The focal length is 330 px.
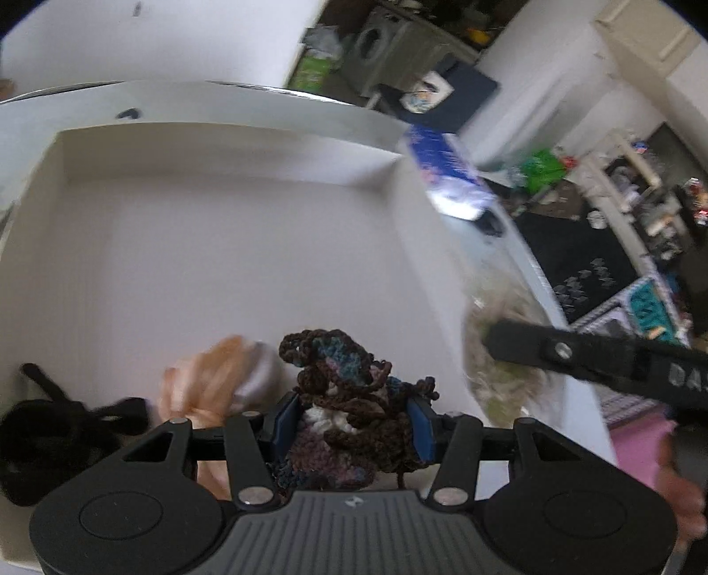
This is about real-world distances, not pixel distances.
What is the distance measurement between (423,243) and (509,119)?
1576mm

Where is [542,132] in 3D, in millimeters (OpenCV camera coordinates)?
(1046, -1054, 1382)

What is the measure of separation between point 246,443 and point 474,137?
185.5 cm

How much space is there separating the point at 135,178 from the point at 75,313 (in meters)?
0.125

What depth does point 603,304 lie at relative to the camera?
106.7 centimetres

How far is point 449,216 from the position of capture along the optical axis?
0.374m

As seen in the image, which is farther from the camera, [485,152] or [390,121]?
[485,152]

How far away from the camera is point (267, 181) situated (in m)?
0.262

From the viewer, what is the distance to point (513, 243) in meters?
0.426

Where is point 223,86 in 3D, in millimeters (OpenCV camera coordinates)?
(-167, -306, 321)

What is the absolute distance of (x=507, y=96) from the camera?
124.4cm

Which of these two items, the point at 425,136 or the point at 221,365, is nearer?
the point at 221,365

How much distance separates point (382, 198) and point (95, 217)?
264 millimetres

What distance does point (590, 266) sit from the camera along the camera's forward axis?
3.717 feet

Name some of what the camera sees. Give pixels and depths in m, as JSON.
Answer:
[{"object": "white tray", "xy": [221, 146], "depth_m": 0.224}]

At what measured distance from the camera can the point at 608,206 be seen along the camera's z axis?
3.371ft

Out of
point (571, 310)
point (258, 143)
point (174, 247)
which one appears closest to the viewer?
point (174, 247)

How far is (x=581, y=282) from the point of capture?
3.873 feet
